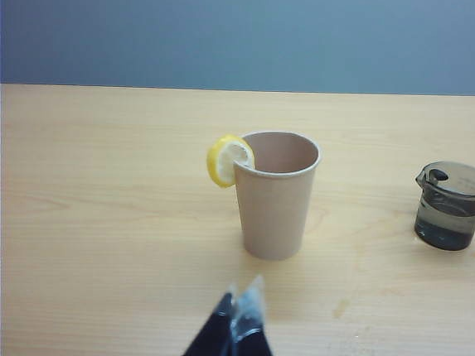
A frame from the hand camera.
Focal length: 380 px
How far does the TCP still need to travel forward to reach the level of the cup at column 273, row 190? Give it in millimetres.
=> 166
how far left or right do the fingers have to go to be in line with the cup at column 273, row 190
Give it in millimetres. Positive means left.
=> -9
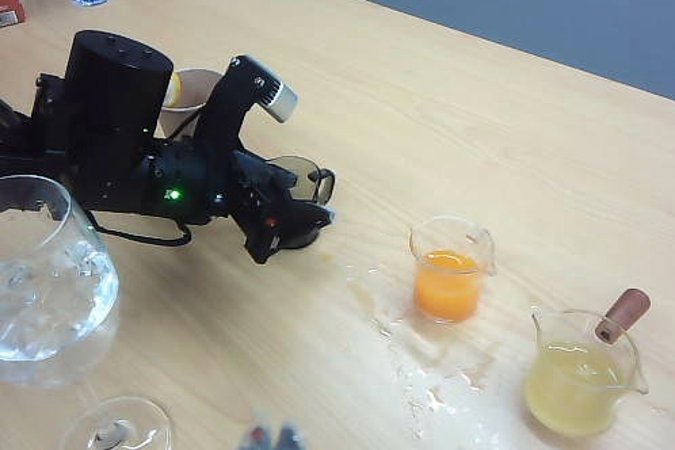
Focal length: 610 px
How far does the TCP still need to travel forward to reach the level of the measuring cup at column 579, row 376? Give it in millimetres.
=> 229
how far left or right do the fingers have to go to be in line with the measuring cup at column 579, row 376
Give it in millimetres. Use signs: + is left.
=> -167
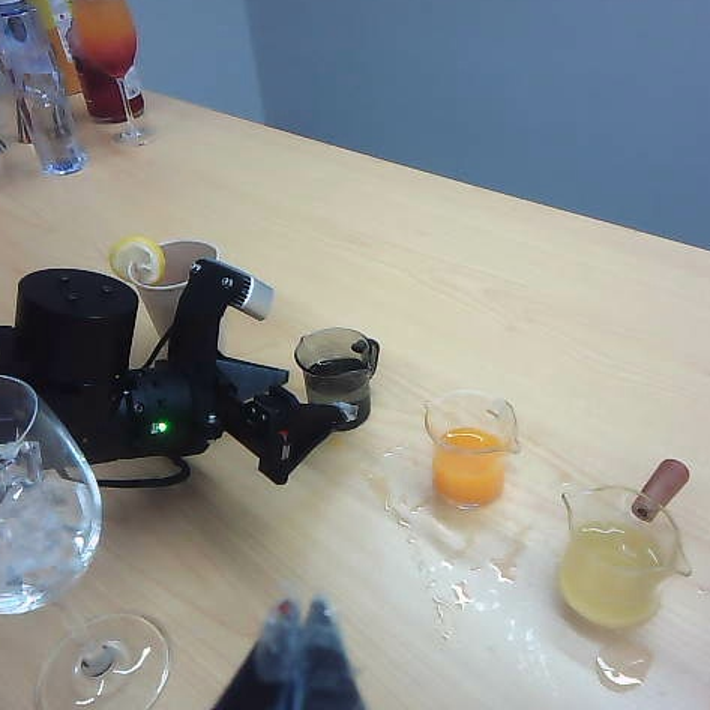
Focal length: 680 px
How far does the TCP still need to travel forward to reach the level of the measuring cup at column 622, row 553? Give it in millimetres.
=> 233
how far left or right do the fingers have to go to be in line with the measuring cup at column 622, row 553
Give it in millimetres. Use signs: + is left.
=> -159
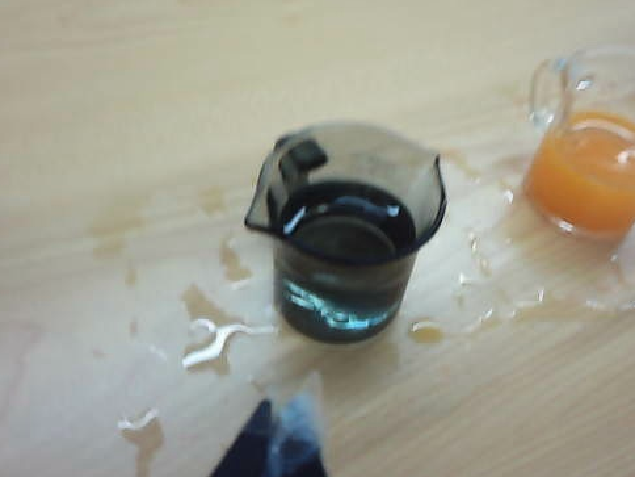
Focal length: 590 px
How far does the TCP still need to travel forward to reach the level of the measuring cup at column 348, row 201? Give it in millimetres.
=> 124
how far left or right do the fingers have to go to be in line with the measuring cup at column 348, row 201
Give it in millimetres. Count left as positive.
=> -13
